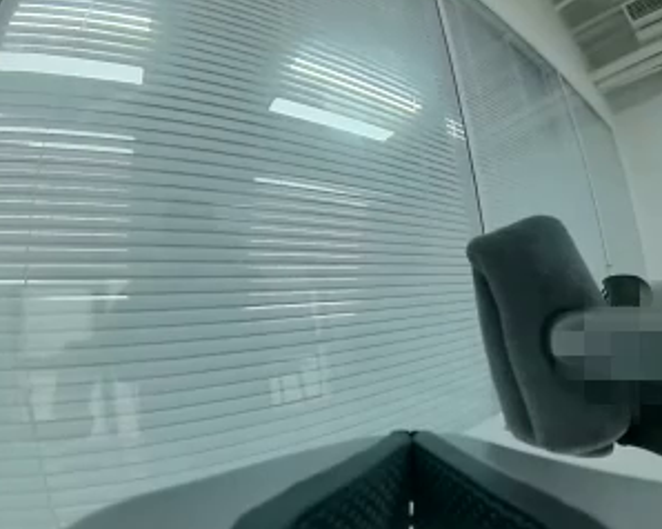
**Question:** distance camera the spot at pixel (136, 416)
[cm] Just the number.
**Answer:** 41.7

**Question:** distance camera the spot at pixel (145, 305)
[cm] Just the number.
**Answer:** 44.6

**Question:** distance camera the spot at pixel (323, 147)
[cm] Just the number.
**Answer:** 61.9

**Question:** distance camera the spot at pixel (612, 127)
[cm] Just the number.
**Answer:** 187.0

**Question:** distance camera the spot at pixel (325, 338)
[cm] Just the number.
**Answer:** 55.7

**Question:** distance camera the spot at pixel (143, 385)
[cm] Just the number.
**Answer:** 42.9

**Question:** How much is the distance from the spot at pixel (136, 416) to the spot at pixel (380, 76), in cm? Just the number.
**Answer:** 80.8

**Question:** is the spot at pixel (380, 76) further away than 30cm from cam
Write 1 for yes and 0 for no.
**Answer:** 1

